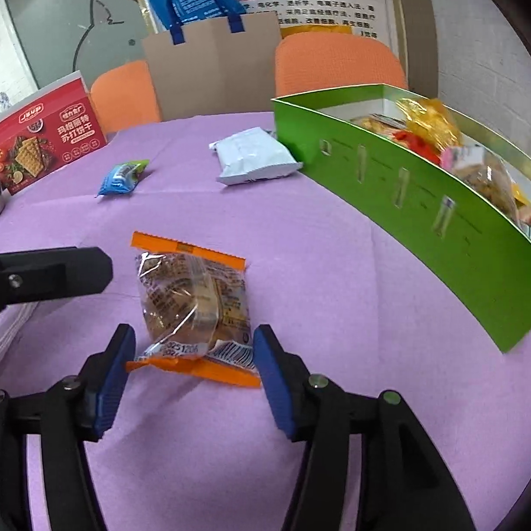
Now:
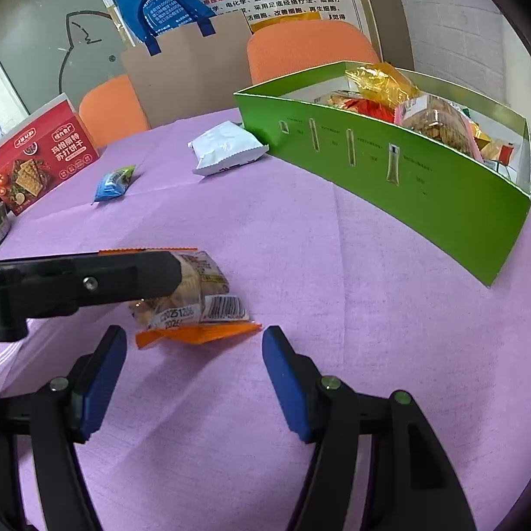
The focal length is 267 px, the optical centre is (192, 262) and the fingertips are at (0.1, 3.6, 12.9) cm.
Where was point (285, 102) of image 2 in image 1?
[328, 119]
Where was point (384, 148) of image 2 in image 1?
[437, 198]
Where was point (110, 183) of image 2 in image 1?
[119, 176]
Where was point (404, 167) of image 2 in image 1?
[453, 223]
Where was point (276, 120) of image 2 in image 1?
[316, 138]
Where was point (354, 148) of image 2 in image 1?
[405, 189]
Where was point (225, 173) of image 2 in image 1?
[251, 186]
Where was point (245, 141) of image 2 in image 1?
[277, 154]
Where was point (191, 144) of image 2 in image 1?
[214, 147]
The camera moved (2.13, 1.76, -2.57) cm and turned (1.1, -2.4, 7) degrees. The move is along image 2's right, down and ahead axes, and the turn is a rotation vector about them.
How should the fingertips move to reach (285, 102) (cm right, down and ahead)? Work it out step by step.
Match in image 1: (328, 119)
Lens distortion: too large to triangulate
Depth by eye ≈ 17.5 cm
Right of the camera ≈ 7.4 cm
Down from the camera ≈ -12.7 cm
Offset = (right, down, depth) - fingertips = (7.4, -12.7, 17.5) - (0.1, 3.6, 12.9) = (7.3, -16.3, 4.6) cm
Is that point where the fingertips would close? no
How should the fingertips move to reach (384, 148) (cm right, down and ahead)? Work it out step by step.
Match in image 1: (437, 198)
Lens distortion: too large to triangulate
Depth by eye ≈ 11.9 cm
Right of the camera ≈ 11.6 cm
Down from the camera ≈ -6.9 cm
Offset = (right, down, depth) - fingertips = (11.6, -6.9, 11.9) - (0.1, 3.6, 12.9) = (11.5, -10.5, -1.0) cm
Is that point where the fingertips would close? no
